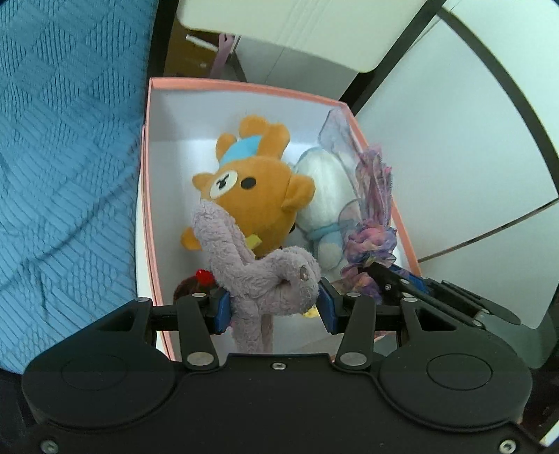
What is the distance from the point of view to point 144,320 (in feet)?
0.23

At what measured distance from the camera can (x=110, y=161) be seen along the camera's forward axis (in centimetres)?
24.3

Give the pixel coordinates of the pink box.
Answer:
(149, 182)

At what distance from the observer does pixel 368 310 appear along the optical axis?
0.08 metres

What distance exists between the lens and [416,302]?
0.08 m

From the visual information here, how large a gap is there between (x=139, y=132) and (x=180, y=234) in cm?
18.4

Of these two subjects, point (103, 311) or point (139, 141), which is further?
point (139, 141)

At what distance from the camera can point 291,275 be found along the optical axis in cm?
11.0

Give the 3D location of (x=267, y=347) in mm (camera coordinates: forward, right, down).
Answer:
(122, -5, 72)

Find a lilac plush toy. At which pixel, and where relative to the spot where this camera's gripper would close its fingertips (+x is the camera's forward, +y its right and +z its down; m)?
(259, 276), offset (-0.018, -0.009, -0.012)

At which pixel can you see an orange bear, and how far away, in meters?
(252, 196), 0.216 meters

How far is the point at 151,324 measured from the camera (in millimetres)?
78

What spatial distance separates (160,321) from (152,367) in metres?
0.04

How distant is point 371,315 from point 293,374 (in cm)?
4.4

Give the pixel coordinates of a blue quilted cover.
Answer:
(63,140)

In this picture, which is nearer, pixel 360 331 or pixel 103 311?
pixel 360 331

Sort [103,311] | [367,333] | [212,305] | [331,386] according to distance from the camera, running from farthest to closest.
1. [103,311]
2. [212,305]
3. [367,333]
4. [331,386]

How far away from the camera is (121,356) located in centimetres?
4.8

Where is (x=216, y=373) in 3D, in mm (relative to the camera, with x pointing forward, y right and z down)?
(51, -17, 40)

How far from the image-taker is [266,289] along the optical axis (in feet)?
0.37

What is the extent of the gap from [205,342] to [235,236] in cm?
7.1
